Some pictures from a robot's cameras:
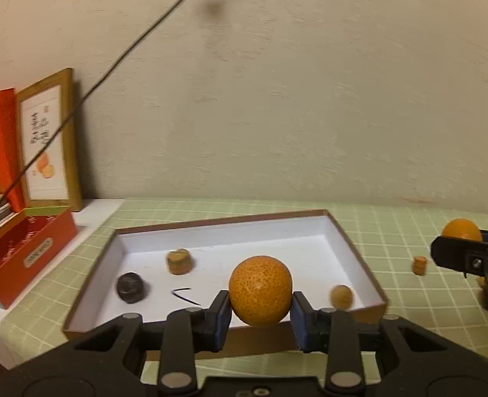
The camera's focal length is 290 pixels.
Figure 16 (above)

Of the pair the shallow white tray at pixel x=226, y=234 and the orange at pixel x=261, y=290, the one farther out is the shallow white tray.
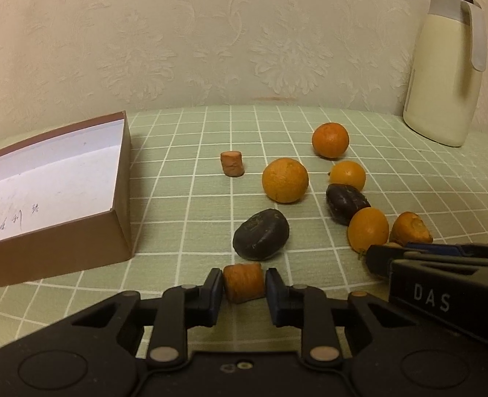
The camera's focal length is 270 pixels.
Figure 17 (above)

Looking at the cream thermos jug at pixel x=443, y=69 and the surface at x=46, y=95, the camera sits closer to the cream thermos jug at pixel x=443, y=69.
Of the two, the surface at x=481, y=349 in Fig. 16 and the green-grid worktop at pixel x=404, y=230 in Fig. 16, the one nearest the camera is the surface at x=481, y=349 in Fig. 16.
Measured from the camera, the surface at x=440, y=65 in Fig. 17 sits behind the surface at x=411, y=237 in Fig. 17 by 13.1 centimetres.
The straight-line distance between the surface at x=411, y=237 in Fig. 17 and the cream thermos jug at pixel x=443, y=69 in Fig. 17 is 32.3 centimetres.
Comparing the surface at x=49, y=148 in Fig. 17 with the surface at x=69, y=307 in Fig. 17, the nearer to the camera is the surface at x=69, y=307 in Fig. 17.
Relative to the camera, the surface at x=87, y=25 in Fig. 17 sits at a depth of 34.3 centimetres.
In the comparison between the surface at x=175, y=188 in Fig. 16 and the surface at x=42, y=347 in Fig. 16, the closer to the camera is the surface at x=42, y=347 in Fig. 16.
